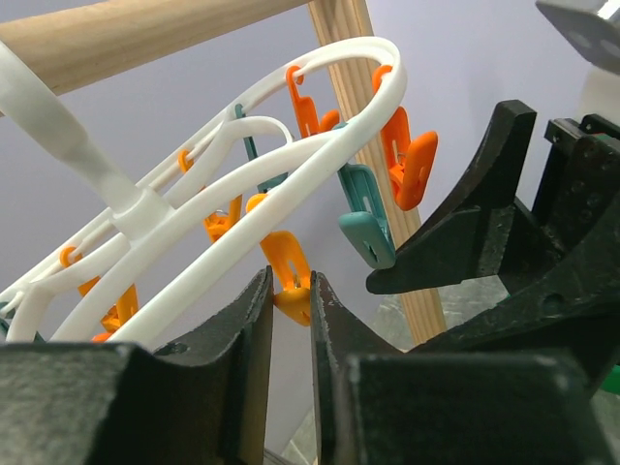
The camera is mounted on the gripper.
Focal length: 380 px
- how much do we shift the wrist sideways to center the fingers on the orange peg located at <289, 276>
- Left by 0.1 inches
